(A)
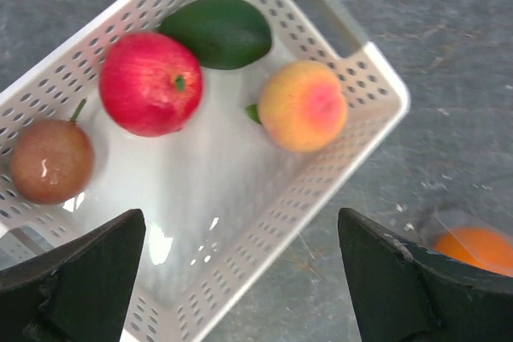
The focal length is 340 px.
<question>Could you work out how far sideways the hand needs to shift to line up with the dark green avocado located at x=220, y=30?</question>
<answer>0.016 meters to the left</answer>
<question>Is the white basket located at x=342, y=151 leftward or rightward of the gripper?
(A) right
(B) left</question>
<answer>(A) right</answer>
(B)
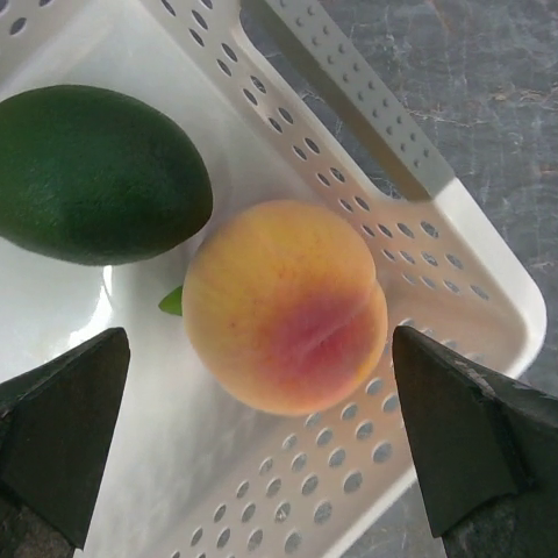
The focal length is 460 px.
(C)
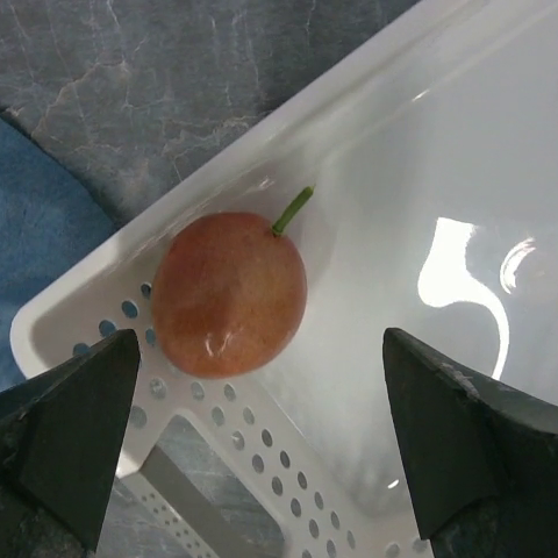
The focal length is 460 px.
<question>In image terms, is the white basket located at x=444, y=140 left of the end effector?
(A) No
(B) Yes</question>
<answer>(A) No</answer>
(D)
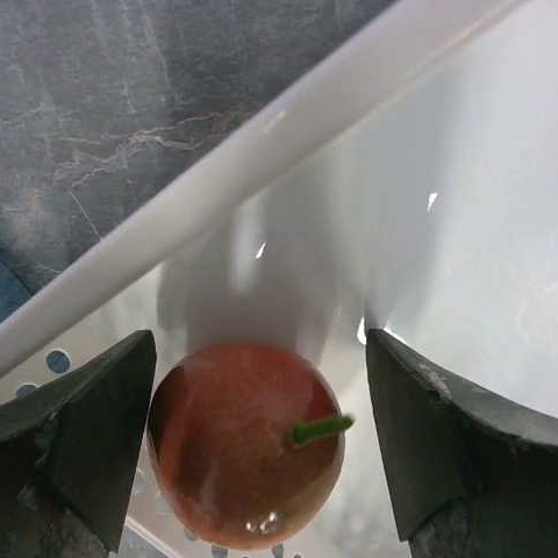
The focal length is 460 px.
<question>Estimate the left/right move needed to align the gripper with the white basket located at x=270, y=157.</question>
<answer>0.004 meters to the right</answer>
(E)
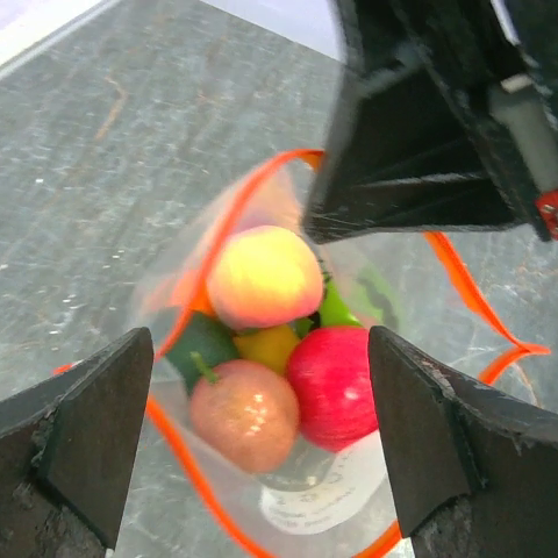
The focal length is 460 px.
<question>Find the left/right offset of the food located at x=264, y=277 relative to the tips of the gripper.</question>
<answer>0.003 meters to the right</answer>
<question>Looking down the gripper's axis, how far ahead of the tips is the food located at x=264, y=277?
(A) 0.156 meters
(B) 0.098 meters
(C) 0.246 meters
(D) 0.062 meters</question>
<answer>(B) 0.098 meters</answer>
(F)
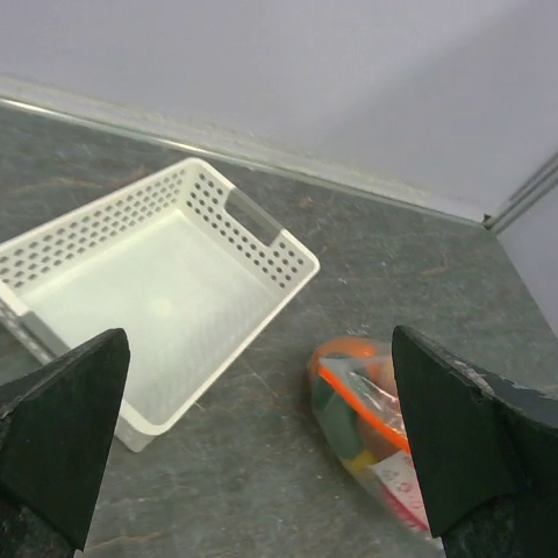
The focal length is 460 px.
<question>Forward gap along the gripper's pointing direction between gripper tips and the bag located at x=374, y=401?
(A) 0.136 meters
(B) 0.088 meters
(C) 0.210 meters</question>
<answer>(B) 0.088 meters</answer>
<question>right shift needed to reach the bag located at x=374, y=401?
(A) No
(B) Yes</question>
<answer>(B) Yes</answer>
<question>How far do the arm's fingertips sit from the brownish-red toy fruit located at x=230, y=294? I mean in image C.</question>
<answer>0.016 meters</answer>
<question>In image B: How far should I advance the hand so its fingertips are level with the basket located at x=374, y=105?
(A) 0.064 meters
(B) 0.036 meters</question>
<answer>(B) 0.036 meters</answer>
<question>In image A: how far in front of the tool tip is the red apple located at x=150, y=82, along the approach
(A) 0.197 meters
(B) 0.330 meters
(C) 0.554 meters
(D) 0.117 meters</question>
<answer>(D) 0.117 meters</answer>
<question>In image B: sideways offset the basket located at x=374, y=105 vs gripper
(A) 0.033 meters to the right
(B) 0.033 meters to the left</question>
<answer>(A) 0.033 meters to the right</answer>
